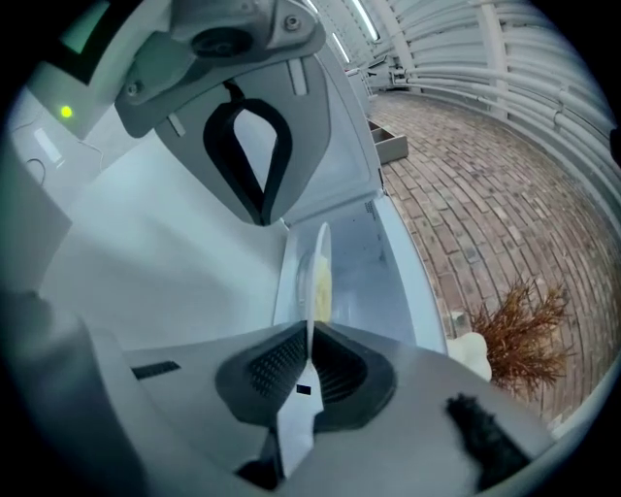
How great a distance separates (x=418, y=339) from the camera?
12.3cm

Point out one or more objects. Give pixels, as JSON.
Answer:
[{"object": "plate", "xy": [317, 255]}, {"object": "food", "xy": [321, 284]}]

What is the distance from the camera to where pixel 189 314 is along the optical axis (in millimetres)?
129

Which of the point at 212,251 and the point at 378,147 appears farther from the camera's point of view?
the point at 378,147

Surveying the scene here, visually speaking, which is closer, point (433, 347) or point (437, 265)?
point (433, 347)

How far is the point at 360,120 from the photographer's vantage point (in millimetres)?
172

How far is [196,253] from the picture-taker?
0.16 metres

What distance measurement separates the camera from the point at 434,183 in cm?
52.2

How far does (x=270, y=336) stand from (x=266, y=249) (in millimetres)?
212

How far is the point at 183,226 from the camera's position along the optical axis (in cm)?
14.9

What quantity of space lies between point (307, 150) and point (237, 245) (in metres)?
0.19

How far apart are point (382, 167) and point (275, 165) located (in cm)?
89.2

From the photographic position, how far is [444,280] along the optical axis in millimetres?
352

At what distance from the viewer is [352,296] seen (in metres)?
0.45

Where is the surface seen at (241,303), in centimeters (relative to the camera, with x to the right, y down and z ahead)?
(-10.3, 8.0, 19.3)

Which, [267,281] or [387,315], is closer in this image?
[267,281]

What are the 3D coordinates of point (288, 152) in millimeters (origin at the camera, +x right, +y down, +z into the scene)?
(-13, -50, 69)

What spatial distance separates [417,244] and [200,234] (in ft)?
1.93
